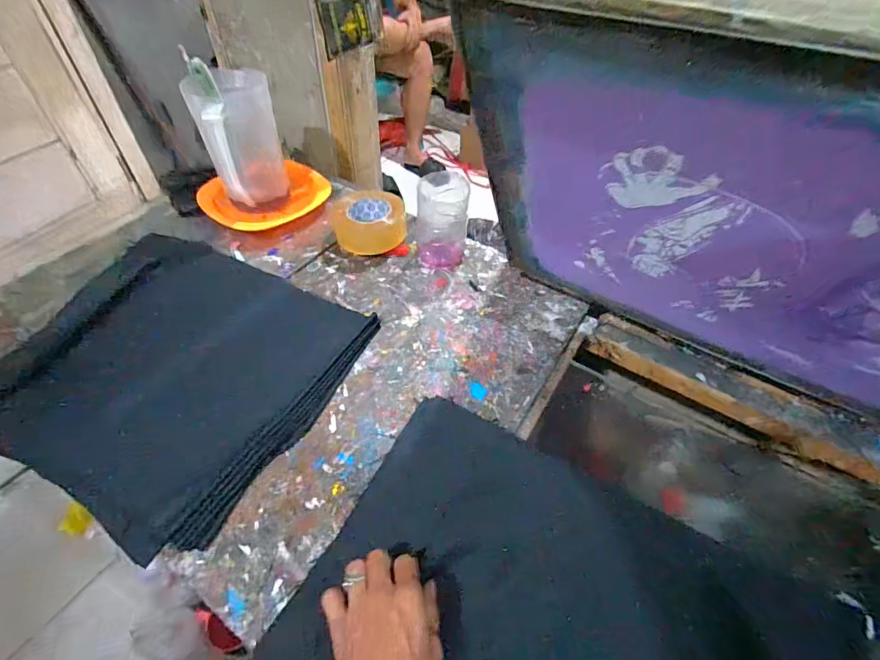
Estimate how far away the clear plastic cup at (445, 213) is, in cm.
72.6
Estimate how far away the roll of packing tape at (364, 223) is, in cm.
79.8
